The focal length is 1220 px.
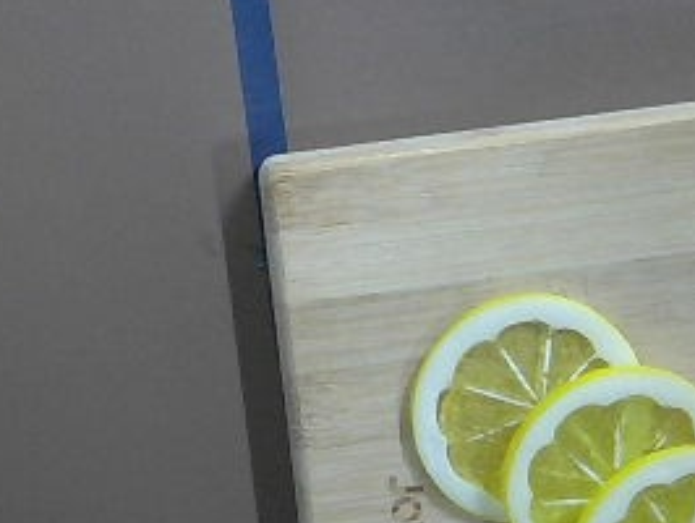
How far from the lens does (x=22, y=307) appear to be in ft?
1.04

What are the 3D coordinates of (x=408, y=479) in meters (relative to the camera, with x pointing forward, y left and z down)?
(0.327, -0.015, 0.056)

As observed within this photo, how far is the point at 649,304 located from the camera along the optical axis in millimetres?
326

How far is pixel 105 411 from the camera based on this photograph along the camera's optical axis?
1.070 feet

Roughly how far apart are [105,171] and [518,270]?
10.9 cm

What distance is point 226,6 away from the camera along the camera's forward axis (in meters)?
0.31

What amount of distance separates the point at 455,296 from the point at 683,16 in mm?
94

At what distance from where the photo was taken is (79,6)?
0.30 m

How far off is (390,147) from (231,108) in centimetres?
4.2

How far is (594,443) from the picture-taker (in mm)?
323

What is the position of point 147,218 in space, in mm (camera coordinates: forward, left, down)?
(318, 52, -11)

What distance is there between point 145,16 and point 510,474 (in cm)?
14.8

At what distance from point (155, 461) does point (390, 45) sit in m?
0.13

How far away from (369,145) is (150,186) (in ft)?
0.19

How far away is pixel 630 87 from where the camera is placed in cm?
32.9

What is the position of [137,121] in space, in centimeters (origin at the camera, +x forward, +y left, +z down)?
(31.2, 5.4, -3.6)

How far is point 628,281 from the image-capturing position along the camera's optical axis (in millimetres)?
324

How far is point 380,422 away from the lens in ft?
1.06
